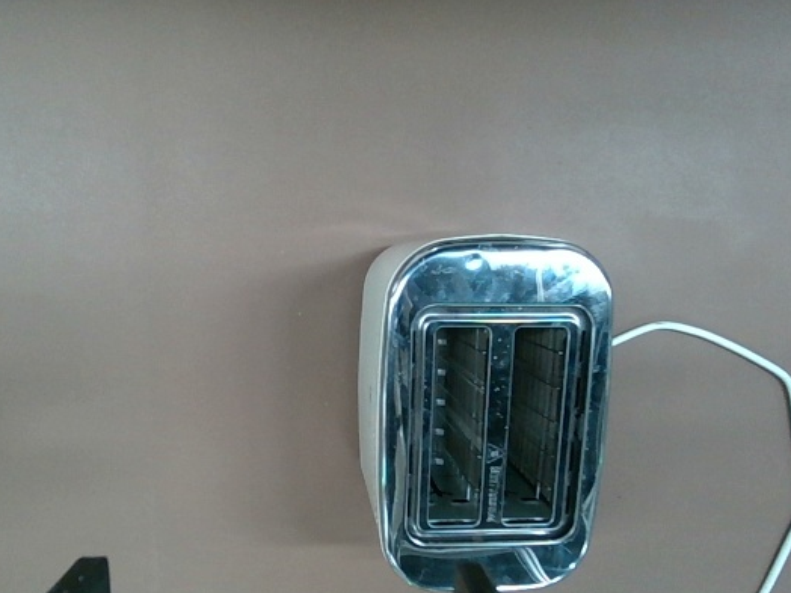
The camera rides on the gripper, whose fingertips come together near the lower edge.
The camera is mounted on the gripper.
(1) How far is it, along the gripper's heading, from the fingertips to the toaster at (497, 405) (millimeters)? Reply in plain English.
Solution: Approximately 223 mm.
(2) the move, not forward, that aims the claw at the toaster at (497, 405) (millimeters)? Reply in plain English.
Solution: Adjust 126 mm right and 5 mm up.
